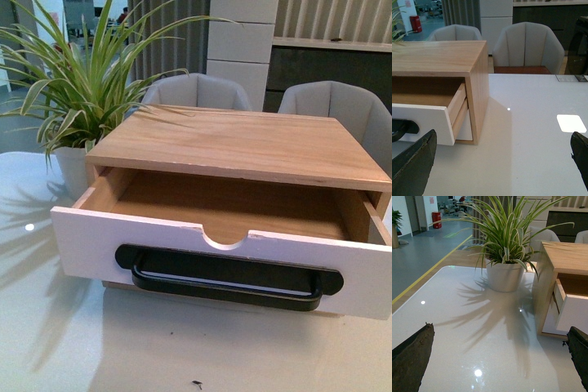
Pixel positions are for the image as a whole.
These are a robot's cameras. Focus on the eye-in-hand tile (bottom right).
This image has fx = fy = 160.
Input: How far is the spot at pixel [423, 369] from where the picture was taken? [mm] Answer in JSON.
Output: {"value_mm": 84}
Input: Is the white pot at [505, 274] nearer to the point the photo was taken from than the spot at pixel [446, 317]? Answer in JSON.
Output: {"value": false}
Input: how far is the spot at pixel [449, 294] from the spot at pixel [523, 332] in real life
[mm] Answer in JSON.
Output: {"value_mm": 336}
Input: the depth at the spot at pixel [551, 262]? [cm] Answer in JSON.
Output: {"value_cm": 39.5}
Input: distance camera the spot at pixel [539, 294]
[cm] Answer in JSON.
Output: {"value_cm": 49.5}
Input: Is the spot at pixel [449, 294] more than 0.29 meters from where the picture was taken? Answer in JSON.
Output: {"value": true}
